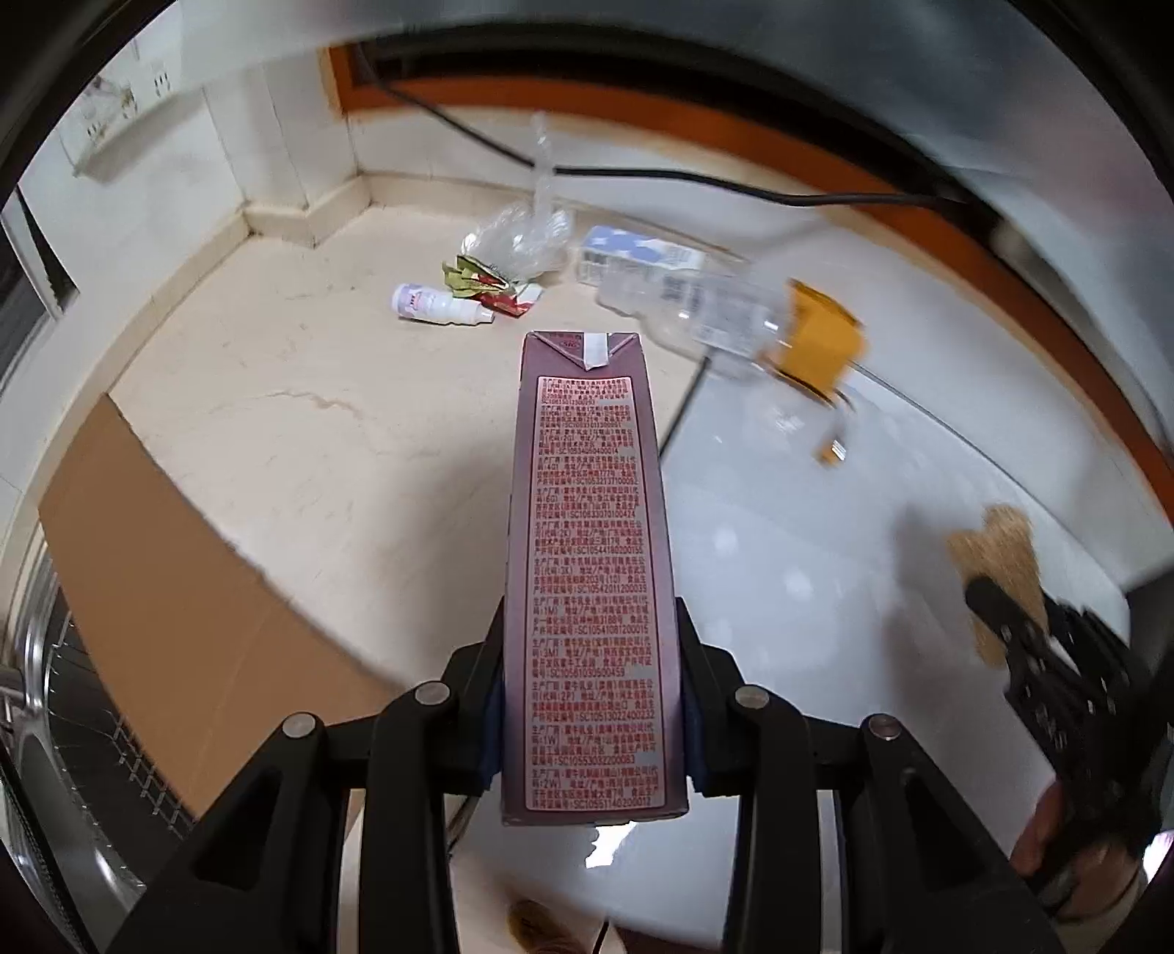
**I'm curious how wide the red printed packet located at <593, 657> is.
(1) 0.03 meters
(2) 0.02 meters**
1

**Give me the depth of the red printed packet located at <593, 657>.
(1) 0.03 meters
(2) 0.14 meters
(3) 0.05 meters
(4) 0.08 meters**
4

